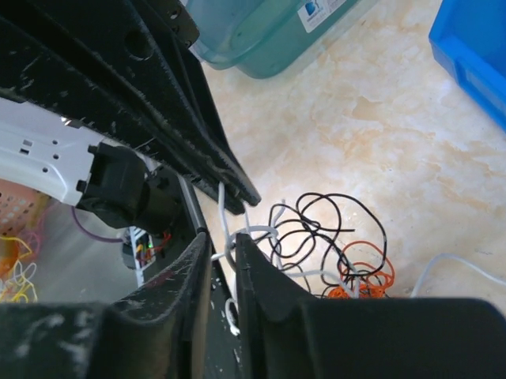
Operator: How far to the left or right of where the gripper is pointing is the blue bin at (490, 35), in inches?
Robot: Probably 9.4 inches right.
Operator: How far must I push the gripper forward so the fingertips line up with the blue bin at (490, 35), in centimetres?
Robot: It's 22.5 centimetres.
